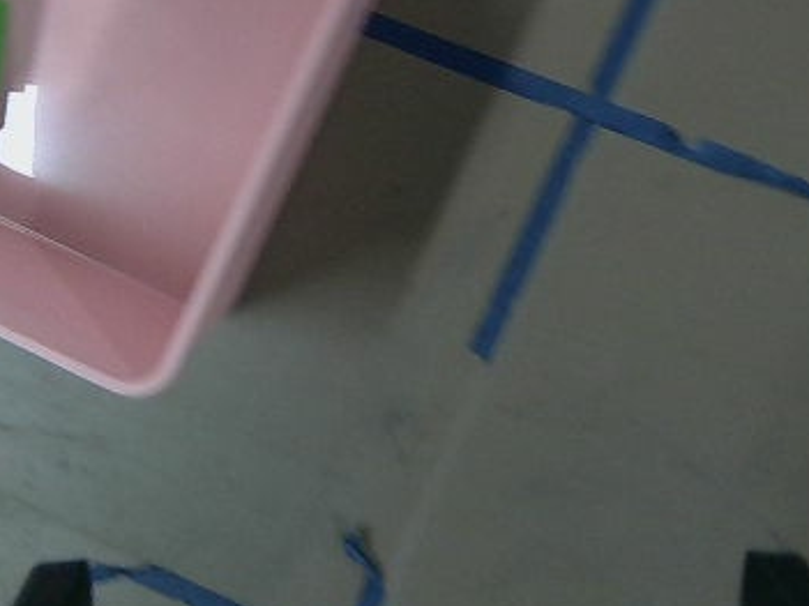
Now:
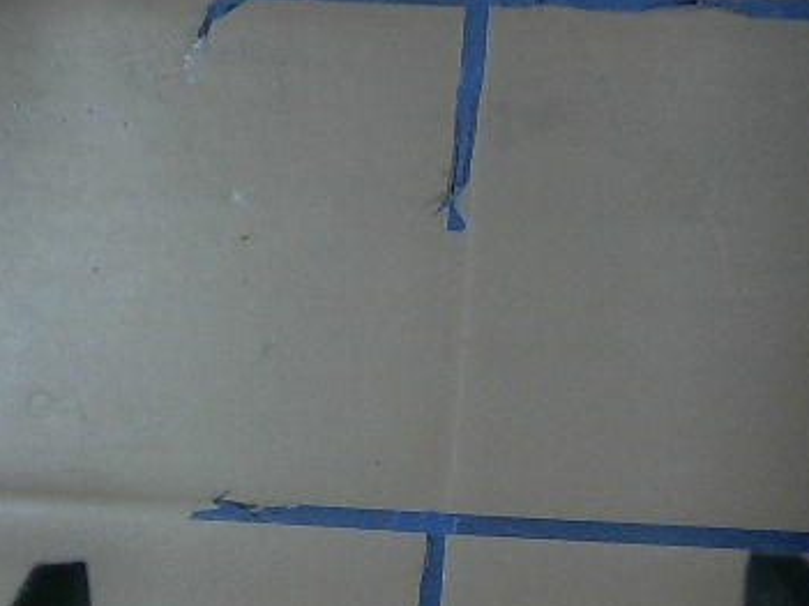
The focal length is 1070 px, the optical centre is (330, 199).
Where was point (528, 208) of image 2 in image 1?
out of view
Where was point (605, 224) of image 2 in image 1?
out of view
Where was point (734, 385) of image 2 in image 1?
out of view
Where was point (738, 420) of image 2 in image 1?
out of view
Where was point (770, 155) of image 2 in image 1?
out of view
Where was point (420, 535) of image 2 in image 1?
out of view
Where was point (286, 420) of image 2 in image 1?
out of view
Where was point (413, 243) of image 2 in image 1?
out of view
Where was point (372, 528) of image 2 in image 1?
out of view
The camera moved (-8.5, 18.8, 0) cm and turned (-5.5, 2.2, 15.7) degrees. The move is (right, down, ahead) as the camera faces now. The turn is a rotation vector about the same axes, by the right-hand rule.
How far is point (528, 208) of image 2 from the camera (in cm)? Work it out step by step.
In image 1: out of view, so can't triangulate
Depth ≈ 46.0 cm
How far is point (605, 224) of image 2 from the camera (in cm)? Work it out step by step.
In image 1: out of view, so can't triangulate
Depth ≈ 46.1 cm
